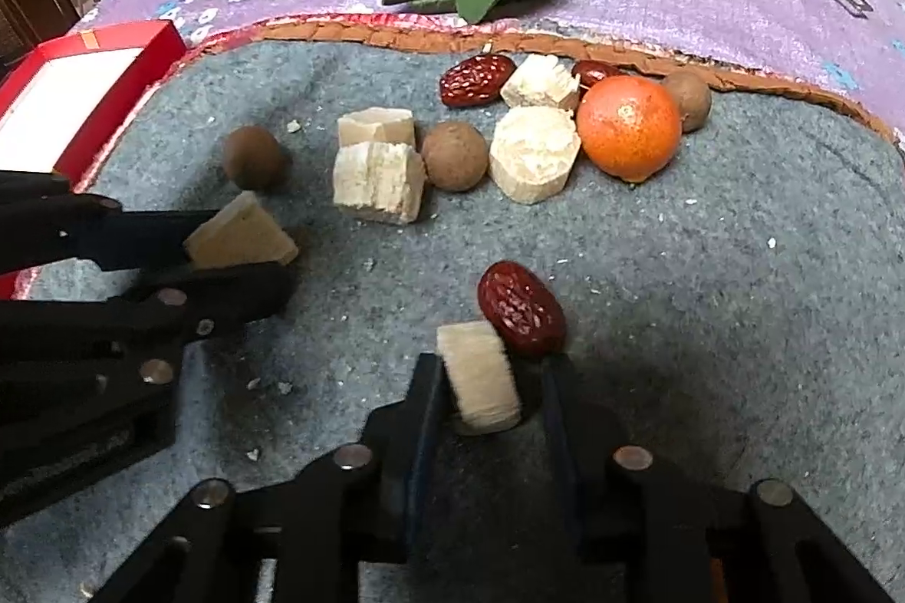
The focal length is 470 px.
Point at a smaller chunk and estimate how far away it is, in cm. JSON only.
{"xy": [479, 388], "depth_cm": 10.6}
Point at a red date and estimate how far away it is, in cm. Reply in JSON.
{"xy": [521, 309], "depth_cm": 12.1}
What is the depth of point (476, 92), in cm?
16.4
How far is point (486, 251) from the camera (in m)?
0.15
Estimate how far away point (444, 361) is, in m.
0.11
